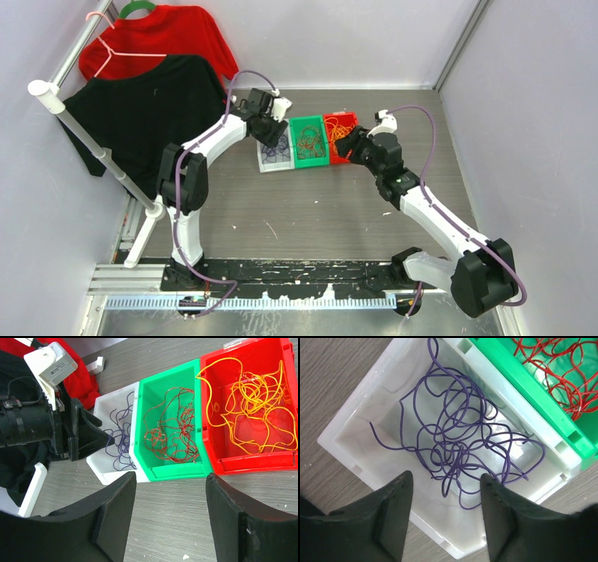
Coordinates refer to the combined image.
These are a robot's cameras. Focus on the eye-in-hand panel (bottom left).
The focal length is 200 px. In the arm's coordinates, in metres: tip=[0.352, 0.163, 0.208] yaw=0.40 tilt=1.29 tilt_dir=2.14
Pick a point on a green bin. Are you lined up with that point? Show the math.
Green bin: pixel (165, 471)
Spot straight below the gripper: (235, 504)
Offset right in the image ≈ -0.099 m
Offset up in the image ≈ 0.056 m
Image right, in the arm's axes = (cos(yaw), sin(yaw)) = (cos(0.40), sin(0.40)) = (0.921, 0.389)
Image up, in the arm's axes = (-sin(yaw), cos(yaw)) = (-0.389, 0.921)
Move = offset right * image right + offset up * image up = -0.099 * (0.921, 0.389) + 0.056 * (-0.389, 0.921) = (-0.113, 0.013) m
Target = tip + move = (0.352, 0.163) + (-0.113, 0.013) = (0.239, 0.176) m
Length of the move = sqrt((-0.113)^2 + 0.013^2) = 0.114 m
Lined up (within 0.02 m)? 0.114 >= 0.02, so no
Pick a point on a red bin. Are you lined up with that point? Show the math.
Red bin: pixel (258, 461)
Spot straight below the gripper: (235, 504)
Offset right in the image ≈ 0.047 m
Offset up in the image ≈ 0.046 m
Image right, in the arm's axes = (cos(yaw), sin(yaw)) = (cos(0.40), sin(0.40)) = (0.921, 0.389)
Image up, in the arm's axes = (-sin(yaw), cos(yaw)) = (-0.389, 0.921)
Move = offset right * image right + offset up * image up = 0.047 * (0.921, 0.389) + 0.046 * (-0.389, 0.921) = (0.025, 0.061) m
Target = tip + move = (0.352, 0.163) + (0.025, 0.061) = (0.377, 0.224) m
Length of the move = sqrt(0.025^2 + 0.061^2) = 0.066 m
Lined up (within 0.02 m)? 0.066 >= 0.02, so no
